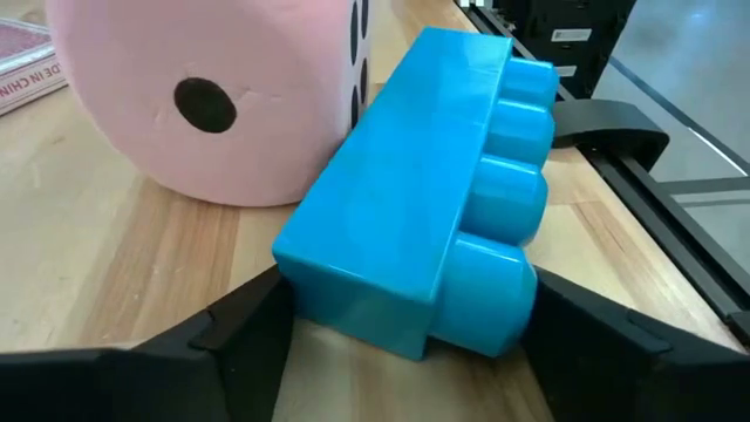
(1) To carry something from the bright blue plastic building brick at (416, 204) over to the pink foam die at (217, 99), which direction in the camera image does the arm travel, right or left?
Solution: left
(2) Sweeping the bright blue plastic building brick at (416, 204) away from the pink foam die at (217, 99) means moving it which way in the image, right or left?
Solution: right
